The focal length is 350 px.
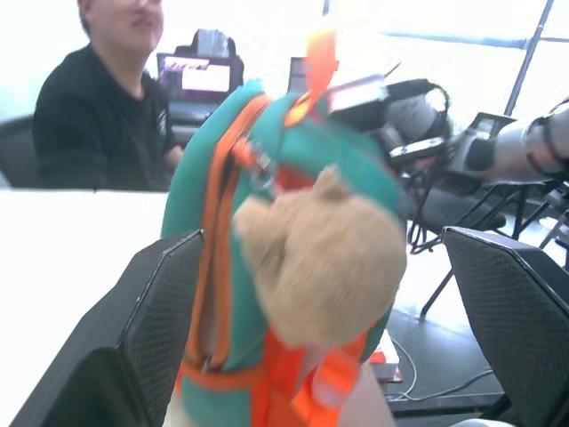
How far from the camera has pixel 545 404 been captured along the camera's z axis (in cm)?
6.5

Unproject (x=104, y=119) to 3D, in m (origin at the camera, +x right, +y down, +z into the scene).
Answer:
(-0.439, -0.232, 0.848)

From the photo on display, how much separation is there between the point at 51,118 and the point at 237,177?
82.8cm

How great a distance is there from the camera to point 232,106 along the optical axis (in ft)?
0.69

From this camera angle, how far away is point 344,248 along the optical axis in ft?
0.43

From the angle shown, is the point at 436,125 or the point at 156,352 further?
the point at 436,125

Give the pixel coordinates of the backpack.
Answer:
(242, 307)

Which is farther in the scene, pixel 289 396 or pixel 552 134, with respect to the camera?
pixel 552 134

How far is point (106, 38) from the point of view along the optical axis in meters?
0.83

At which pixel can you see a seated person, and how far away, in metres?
(108,107), 0.853 metres

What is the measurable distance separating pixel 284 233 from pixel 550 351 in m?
0.09

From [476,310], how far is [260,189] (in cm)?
12.2

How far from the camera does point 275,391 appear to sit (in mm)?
220

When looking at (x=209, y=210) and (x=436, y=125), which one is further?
(x=436, y=125)

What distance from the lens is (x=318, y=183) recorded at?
0.499 ft

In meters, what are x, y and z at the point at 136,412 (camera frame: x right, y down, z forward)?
(-0.026, 0.035, 0.062)

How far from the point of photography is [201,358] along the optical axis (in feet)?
0.71

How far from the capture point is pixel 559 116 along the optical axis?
0.981ft

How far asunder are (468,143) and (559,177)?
84 millimetres
